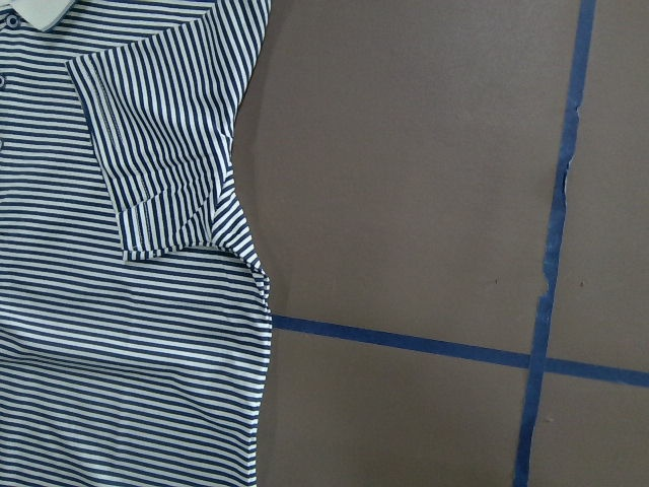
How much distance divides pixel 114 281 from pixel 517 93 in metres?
0.325

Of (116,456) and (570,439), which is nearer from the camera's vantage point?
(570,439)

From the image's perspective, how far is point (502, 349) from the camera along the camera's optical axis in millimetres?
324

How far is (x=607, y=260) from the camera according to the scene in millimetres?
316

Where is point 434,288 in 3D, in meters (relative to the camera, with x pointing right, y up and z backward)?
(0.077, -0.033, -0.331)

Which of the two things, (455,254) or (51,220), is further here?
(51,220)

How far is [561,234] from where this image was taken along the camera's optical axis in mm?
320

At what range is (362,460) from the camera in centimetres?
33.4

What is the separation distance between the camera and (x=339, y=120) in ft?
1.125

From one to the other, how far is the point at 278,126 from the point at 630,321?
0.279 meters

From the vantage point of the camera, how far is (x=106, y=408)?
0.357 meters

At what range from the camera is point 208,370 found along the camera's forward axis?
0.345 metres

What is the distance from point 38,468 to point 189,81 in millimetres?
323

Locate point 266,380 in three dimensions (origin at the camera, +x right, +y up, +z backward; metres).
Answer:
(-0.044, -0.102, -0.344)

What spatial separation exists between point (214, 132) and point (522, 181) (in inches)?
8.70

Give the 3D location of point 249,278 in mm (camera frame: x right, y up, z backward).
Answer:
(-55, -27, -342)

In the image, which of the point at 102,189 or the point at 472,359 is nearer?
the point at 472,359

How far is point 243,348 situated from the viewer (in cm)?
34.2

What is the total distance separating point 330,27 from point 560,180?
0.197 metres

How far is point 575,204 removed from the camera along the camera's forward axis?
12.57 inches

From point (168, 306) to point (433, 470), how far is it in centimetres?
22.4
